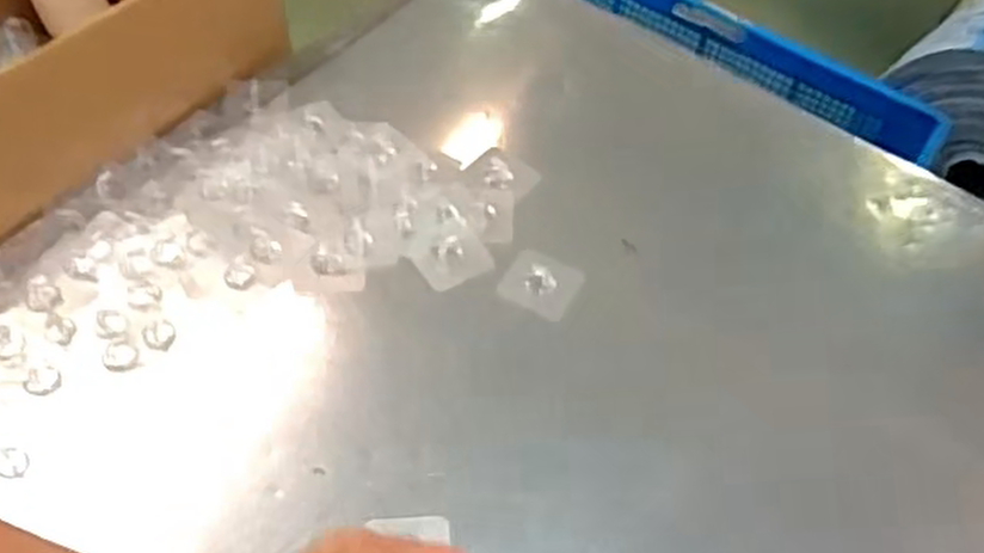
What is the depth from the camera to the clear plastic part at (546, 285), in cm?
72.5
